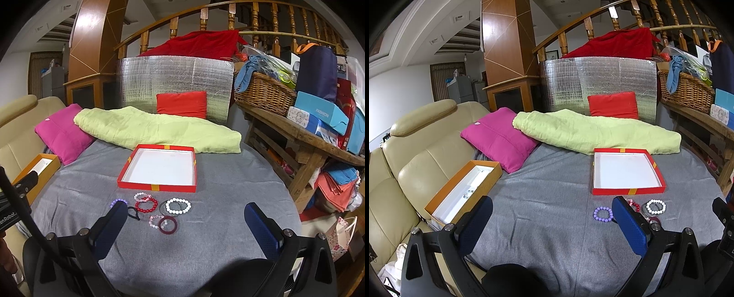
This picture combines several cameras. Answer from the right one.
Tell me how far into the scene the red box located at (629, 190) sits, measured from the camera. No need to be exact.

38 centimetres

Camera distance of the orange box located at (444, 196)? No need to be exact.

46 centimetres

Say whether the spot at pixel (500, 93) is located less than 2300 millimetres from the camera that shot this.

yes

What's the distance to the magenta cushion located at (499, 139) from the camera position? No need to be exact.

64 centimetres

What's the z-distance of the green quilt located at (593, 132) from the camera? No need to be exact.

64 centimetres

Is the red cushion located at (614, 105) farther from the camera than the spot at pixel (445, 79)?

no

